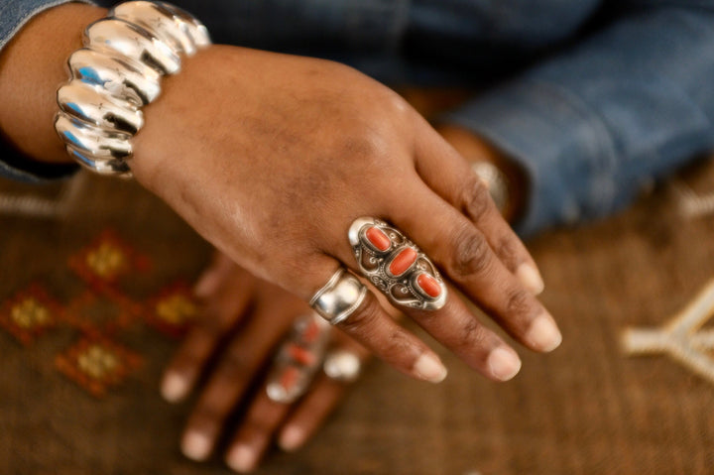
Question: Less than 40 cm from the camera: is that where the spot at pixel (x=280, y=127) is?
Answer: yes

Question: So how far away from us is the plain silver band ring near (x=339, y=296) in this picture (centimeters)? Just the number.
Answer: 29.7

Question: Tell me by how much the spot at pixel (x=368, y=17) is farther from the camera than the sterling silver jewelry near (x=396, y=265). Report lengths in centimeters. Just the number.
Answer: 13.0

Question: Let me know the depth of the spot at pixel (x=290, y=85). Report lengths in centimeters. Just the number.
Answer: 30.1

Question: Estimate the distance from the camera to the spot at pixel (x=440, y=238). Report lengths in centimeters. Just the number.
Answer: 30.3

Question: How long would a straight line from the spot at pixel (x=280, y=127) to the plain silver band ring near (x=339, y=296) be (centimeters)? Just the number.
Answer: 6.3

